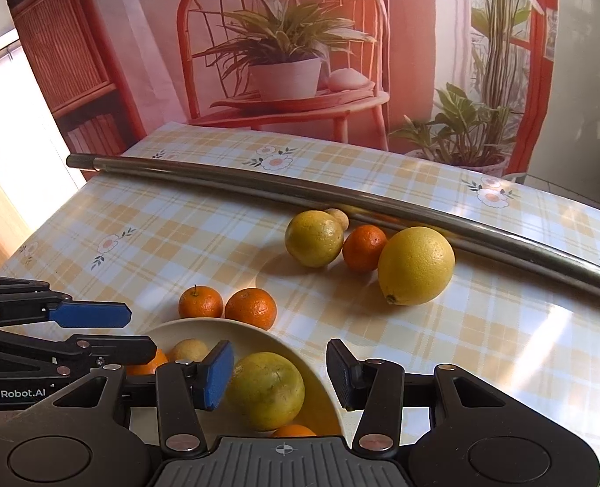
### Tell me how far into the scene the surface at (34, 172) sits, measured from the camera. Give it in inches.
Roughly 35.4 inches.

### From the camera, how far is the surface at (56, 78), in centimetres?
47.7 centimetres or so.

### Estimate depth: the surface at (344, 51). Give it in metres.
0.568 metres from the camera.

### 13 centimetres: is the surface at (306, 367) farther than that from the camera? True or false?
True.

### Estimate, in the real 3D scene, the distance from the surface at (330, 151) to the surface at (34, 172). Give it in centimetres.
Best guess: 112.8 centimetres.

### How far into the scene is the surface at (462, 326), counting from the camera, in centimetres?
Roughly 22.1 centimetres from the viewpoint.

